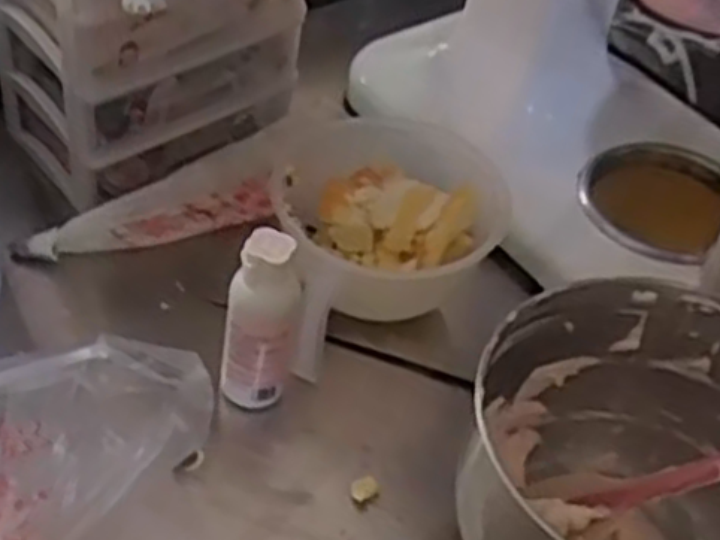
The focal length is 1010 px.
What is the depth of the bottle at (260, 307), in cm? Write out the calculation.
Edges: (272, 227), (252, 411)
Physical span ~ 11.6 cm
Span in pixels = sqrt((272 - 252)**2 + (411 - 227)**2) = 185 px
Distance = focal length * physical span / span in pixels = 1010 * 11.6 / 185 = 63.3 cm
